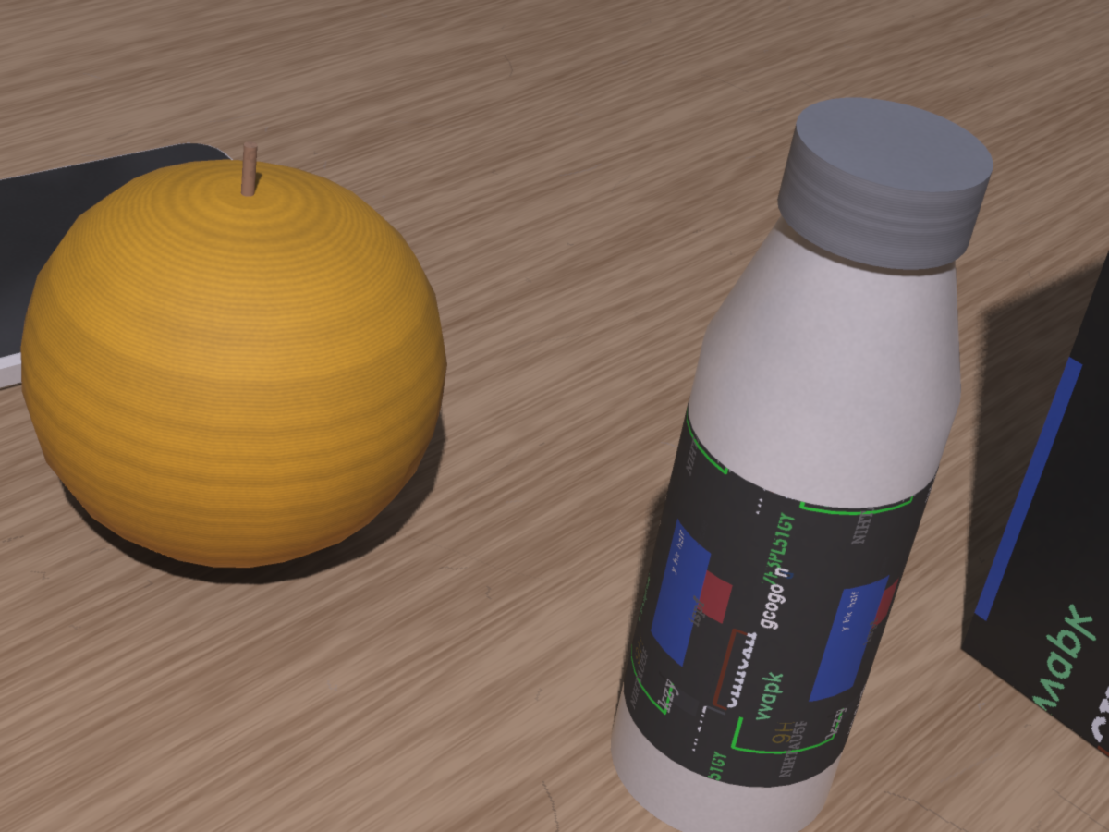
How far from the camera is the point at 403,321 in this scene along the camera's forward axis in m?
0.346

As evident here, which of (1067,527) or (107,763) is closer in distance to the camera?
(107,763)

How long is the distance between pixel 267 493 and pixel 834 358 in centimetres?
11.3

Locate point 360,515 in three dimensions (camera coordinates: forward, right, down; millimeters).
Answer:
(355, -37, 19)

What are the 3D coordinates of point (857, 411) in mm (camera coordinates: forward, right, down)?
(280, 46, -1)

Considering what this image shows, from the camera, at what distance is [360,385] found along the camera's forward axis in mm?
337

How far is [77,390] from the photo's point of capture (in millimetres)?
334

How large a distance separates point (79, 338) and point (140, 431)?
0.067 feet

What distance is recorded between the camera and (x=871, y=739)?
361mm

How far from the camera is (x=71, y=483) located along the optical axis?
34.8 cm

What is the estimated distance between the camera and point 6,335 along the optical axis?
0.415m

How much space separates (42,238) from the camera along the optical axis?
0.451 metres

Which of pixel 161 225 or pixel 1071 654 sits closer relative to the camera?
pixel 161 225

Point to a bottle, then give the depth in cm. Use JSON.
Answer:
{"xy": [801, 473], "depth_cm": 28.6}

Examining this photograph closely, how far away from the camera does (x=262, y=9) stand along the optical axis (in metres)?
0.599

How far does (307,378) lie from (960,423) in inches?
7.65

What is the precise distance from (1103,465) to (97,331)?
0.188 meters

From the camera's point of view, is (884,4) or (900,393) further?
(884,4)
